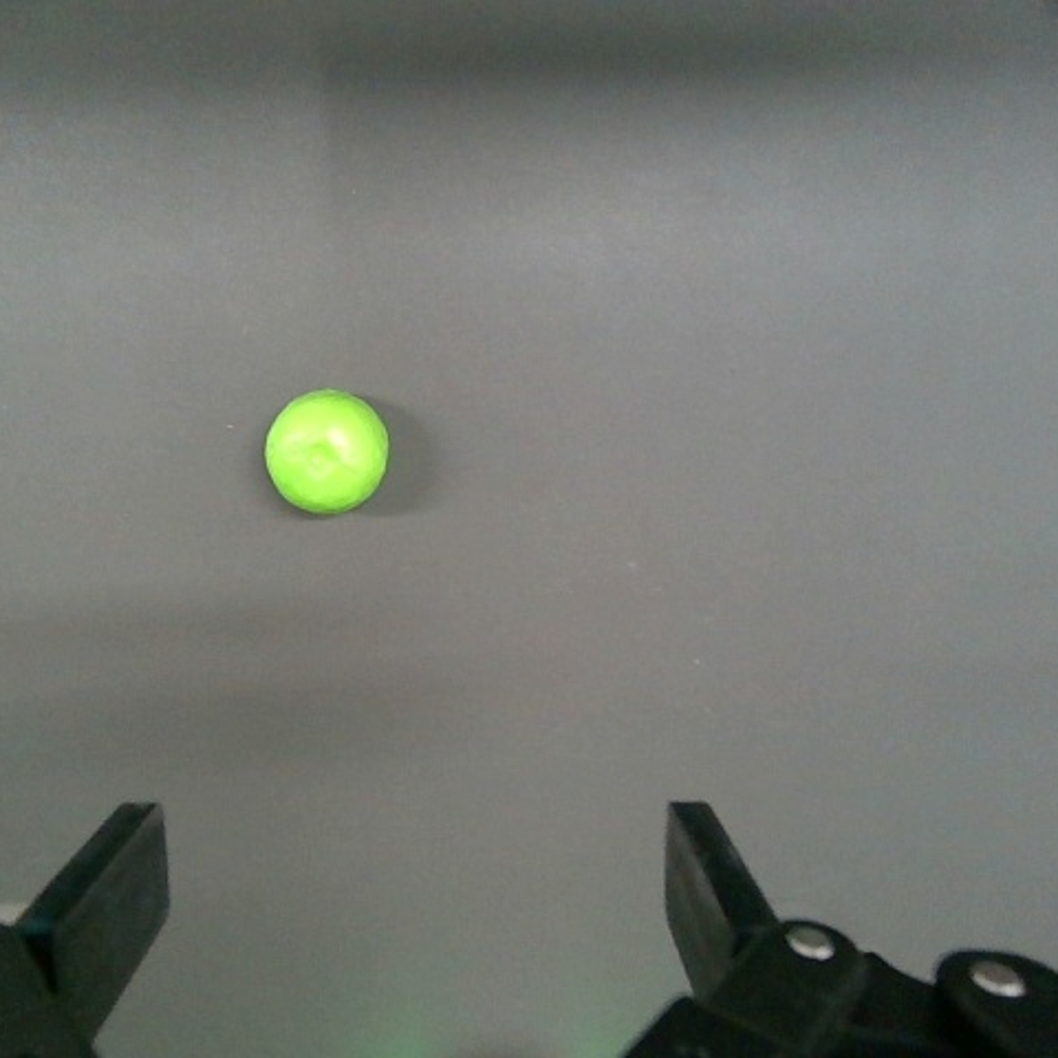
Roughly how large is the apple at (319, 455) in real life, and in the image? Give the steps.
Real size ≈ 7.6 cm
Edge pixels: (272, 479), (385, 423)
Size in pixels = sqrt((385 - 272)^2 + (479 - 423)^2) = 126 px
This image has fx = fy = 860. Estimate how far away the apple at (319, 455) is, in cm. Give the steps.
Depth = focal length * real size / size in pixels = 860 * 7.6 / 126 = 51.9 cm
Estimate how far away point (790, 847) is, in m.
0.64
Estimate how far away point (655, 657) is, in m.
0.61
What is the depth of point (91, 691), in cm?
61.2
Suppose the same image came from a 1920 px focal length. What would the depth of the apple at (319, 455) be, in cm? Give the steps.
Depth = focal length * real size / size in pixels = 1920 * 7.6 / 126 = 115.8 cm
